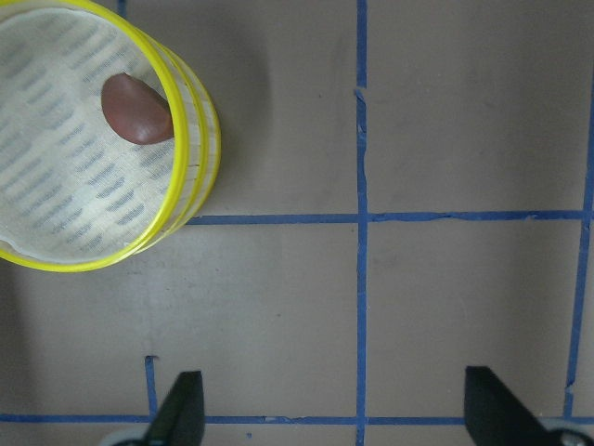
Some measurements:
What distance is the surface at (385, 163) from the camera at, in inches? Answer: Approximately 17.7in.
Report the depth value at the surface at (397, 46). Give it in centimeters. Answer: Approximately 43.0cm.
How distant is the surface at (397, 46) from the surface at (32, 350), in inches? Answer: Approximately 21.0in.
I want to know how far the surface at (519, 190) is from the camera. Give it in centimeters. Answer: Approximately 45.1cm.
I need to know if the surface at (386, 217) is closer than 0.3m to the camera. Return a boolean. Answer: False
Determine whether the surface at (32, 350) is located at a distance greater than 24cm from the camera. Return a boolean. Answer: True
